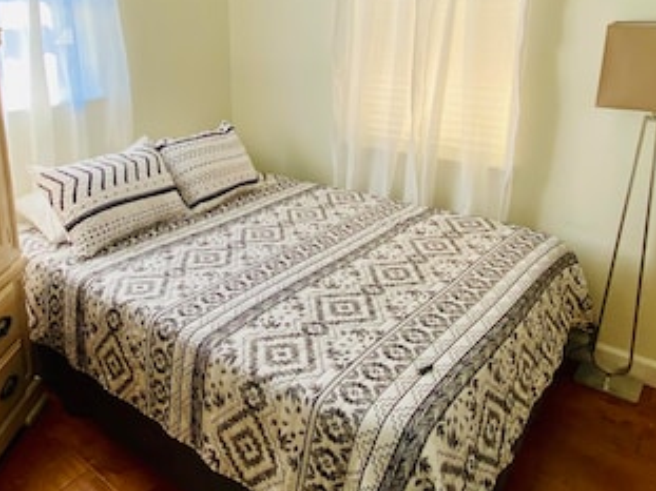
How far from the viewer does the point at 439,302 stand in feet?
6.22

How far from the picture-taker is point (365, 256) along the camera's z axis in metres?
2.18

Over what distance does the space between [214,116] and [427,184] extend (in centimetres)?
134

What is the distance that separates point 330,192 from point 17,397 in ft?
5.40

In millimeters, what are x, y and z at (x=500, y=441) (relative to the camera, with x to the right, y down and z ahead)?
(451, 513, 1715)

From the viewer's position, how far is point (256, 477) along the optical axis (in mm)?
1567

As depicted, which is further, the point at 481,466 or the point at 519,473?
the point at 519,473

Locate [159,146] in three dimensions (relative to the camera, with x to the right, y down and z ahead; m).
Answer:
(-0.82, -0.48, 2.51)

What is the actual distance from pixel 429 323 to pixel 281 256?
63 cm

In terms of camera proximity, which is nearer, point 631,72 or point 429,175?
point 631,72

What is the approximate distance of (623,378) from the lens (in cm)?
263

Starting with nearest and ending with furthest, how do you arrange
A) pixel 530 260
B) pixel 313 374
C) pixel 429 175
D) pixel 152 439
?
pixel 313 374 → pixel 152 439 → pixel 530 260 → pixel 429 175

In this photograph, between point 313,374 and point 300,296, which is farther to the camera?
point 300,296

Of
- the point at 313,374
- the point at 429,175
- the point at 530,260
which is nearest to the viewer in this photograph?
the point at 313,374

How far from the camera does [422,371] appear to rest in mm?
1566

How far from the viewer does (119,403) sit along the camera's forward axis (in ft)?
6.29

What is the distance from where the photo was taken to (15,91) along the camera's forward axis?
2.12 meters

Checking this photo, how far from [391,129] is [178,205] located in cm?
114

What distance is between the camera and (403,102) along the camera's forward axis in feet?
8.86

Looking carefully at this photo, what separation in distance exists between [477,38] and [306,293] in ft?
4.52

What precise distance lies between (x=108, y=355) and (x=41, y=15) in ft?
4.78

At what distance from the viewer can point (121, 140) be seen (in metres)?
2.62

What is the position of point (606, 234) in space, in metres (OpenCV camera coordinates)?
(1.13, -0.08, 2.51)
